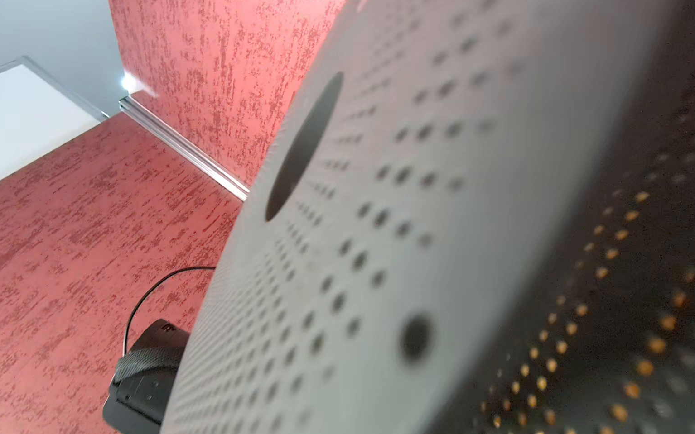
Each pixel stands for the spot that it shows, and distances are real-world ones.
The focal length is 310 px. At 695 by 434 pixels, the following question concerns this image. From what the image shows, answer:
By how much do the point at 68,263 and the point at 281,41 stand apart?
2.114 feet

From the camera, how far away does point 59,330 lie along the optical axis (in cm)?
59.3

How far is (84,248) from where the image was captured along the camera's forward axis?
26.58 inches

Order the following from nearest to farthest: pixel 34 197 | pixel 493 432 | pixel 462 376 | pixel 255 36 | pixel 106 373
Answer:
pixel 462 376 < pixel 493 432 < pixel 255 36 < pixel 106 373 < pixel 34 197

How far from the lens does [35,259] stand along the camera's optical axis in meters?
0.628

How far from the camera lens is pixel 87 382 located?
22.72 inches

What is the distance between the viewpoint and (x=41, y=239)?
0.649 meters

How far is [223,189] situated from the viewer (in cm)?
88.9

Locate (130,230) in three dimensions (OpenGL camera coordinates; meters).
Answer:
(-0.540, -0.031, -0.733)

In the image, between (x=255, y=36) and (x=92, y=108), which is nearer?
(x=255, y=36)

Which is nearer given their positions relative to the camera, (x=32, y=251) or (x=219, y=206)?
(x=32, y=251)

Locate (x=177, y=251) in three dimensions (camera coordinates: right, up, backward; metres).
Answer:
(-0.434, -0.083, -0.757)

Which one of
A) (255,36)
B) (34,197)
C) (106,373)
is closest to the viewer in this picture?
(255,36)

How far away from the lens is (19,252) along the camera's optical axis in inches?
24.47

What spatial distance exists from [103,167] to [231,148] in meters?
0.332

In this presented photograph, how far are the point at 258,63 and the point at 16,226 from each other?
0.635m

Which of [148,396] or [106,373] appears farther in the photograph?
[106,373]

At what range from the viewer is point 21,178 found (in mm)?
683

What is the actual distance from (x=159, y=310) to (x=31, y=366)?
0.223 metres

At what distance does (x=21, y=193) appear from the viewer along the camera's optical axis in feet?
2.199

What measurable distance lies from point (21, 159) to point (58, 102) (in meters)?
0.195

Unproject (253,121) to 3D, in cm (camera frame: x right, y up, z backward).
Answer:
(-22.0, 21.0, -70.6)

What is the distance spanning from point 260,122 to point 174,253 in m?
0.377
